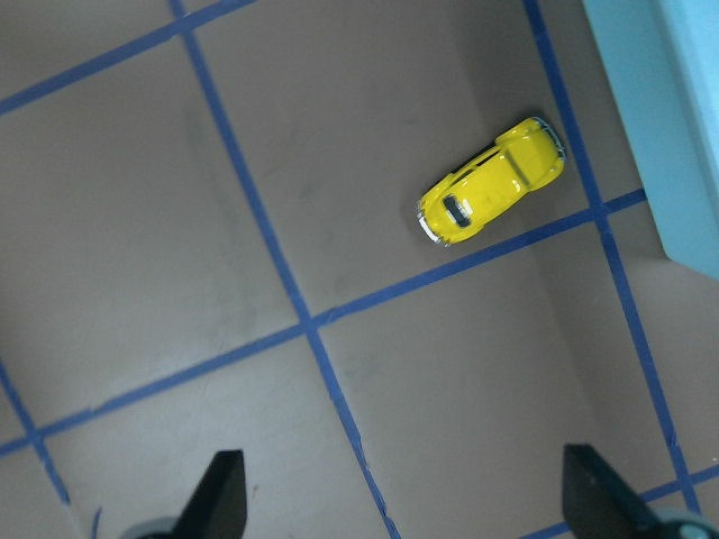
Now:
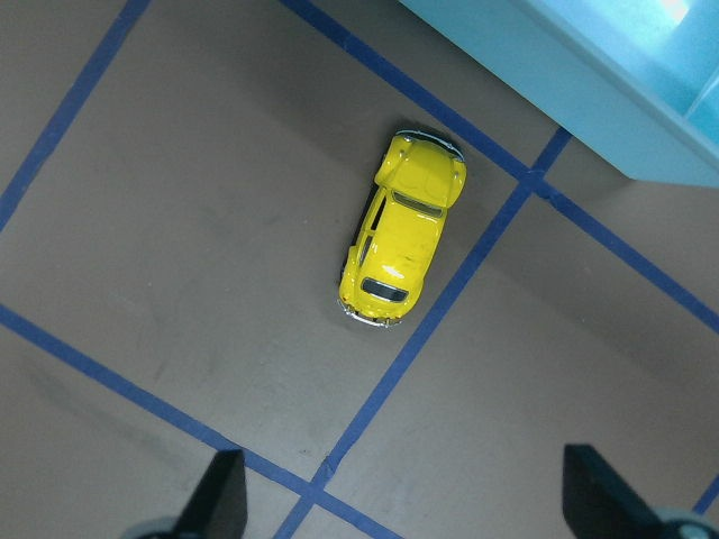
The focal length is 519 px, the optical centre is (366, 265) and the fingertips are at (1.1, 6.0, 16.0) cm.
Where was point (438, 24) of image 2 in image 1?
[608, 67]
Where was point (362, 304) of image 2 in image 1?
[432, 215]
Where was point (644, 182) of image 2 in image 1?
[676, 264]
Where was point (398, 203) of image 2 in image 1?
[505, 159]
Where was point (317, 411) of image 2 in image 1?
[350, 271]
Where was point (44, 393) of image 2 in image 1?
[188, 134]
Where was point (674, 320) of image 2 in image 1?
[631, 379]
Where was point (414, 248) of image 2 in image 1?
[496, 194]
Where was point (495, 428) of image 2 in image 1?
[459, 368]
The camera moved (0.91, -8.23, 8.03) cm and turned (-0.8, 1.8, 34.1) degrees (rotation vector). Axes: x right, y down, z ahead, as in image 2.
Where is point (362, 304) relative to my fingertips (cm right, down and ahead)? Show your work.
Same point in image 1: (432, 215)
Lens distortion: small
Corrected for the turn = (432, 215) rotated by (0.8, -1.8, -34.1) degrees = (375, 185)
Shift in y = 185 - 304 = -119 px
Pixels from centre = 185 - 265 = -80 px
Depth = (focal length · move down - pixels from centre · move ahead) / shift = (519 · (-8.23) - (-80) · 8.03) / (-119) = (-4271.37 - (-642.4)) / (-119) = -3628.97 / (-119) = 30.5 cm
Right of the camera = (x - centre x) · depth / focal length = (362 - 366) · 30.5 / 519 = -0.2 cm
Down from the camera = (y - centre y) · depth / focal length = (304 - 265) · 30.5 / 519 = 2.3 cm
From the fingertips = (right, down, depth) - fingertips = (-0.2, 2.3, 30.5) - (1.1, 6.0, 16.0) = (-1.3, -3.7, 14.5) cm
Would closing now pinch that exact spot? no
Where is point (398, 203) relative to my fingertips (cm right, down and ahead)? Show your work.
Same point in image 1: (505, 159)
Lens distortion: small
Corrected for the turn = (505, 159) rotated by (0.8, -1.8, -34.1) degrees = (404, 97)
Shift in y = 97 - 203 = -106 px
Pixels from centre = 97 - 265 = -168 px
Depth = (focal length · move down - pixels from centre · move ahead) / shift = (519 · (-8.23) - (-168) · 8.03) / (-106) = (-4271.37 - (-1349.04)) / (-106) = -2922.33 / (-106) = 27.6 cm
Right of the camera = (x - centre x) · depth / focal length = (398 - 366) · 27.6 / 519 = 1.7 cm
Down from the camera = (y - centre y) · depth / focal length = (203 - 265) · 27.6 / 519 = -3.3 cm
From the fingertips = (right, down, depth) - fingertips = (1.7, -3.3, 27.6) - (1.1, 6.0, 16.0) = (0.6, -9.3, 11.6) cm
Would closing now pinch that exact spot? no
